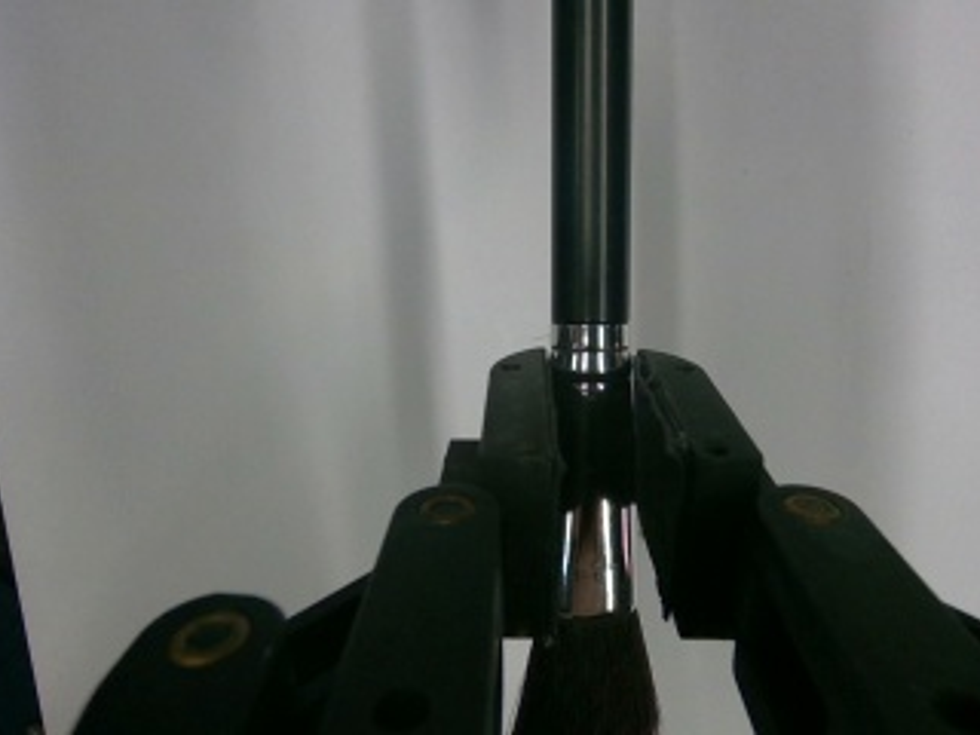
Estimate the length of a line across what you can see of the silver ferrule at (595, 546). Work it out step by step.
Physical size ≈ 1.5 cm
Opposite edges: (595, 500), (595, 614)
Size in the image = 614 − 500 = 114 px
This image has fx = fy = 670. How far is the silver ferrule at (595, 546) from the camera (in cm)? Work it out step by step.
Depth = focal length × physical size ÷ size in the image = 670 × 1.5 ÷ 114 = 8.8 cm
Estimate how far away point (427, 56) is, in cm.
16.5
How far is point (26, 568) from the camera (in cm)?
17.4
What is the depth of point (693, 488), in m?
0.074
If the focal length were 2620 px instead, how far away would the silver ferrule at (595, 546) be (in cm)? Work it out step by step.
Depth = focal length × physical size ÷ size in the image = 2620 × 1.5 ÷ 114 = 34.5 cm
